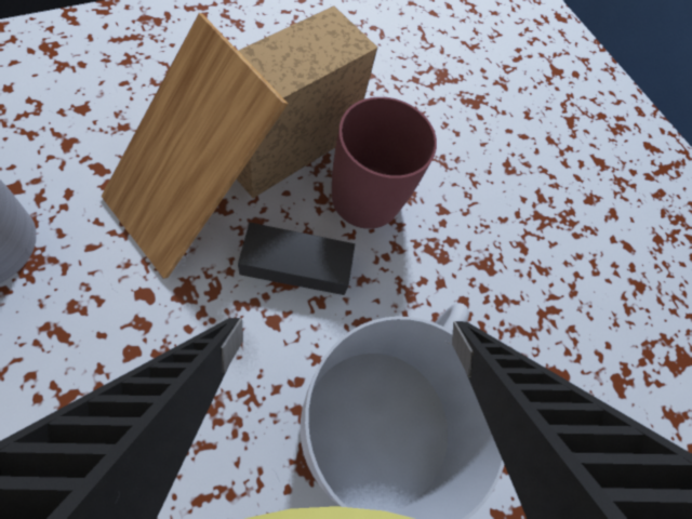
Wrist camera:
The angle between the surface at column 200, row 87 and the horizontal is 48°.
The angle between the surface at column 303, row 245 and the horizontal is 0°.
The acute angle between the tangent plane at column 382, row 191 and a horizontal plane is 89°.
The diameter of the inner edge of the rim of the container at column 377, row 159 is 59 mm.
